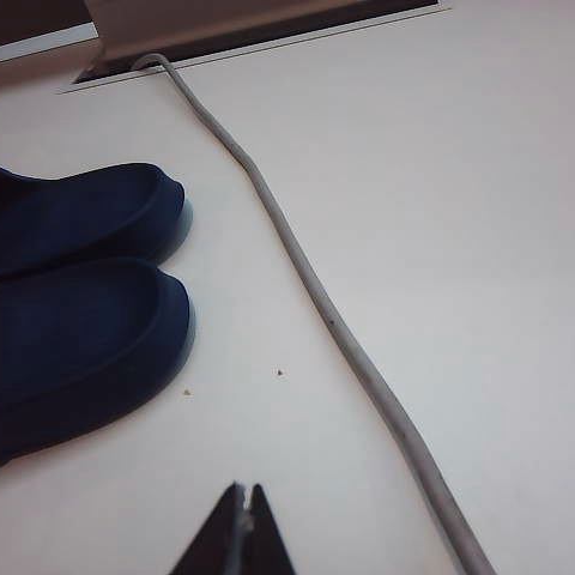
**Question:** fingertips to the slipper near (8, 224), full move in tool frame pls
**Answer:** Left by 6.6 inches, down by 2.3 inches, forward by 9.1 inches

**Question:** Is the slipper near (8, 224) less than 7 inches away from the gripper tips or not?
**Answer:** Nope

